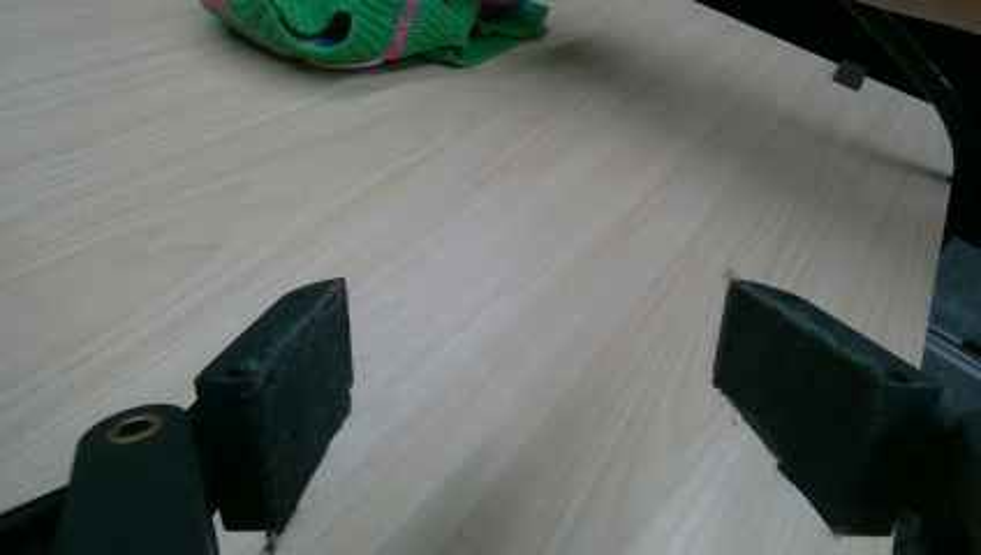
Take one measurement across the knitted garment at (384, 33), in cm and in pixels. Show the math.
True size ≈ 17.9 cm
Edge pixels: (241, 33), (535, 33)
Apparent size = 535 - 241 = 294 px
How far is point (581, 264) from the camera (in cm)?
21.0
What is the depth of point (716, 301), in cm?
20.9
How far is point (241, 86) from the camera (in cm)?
24.9
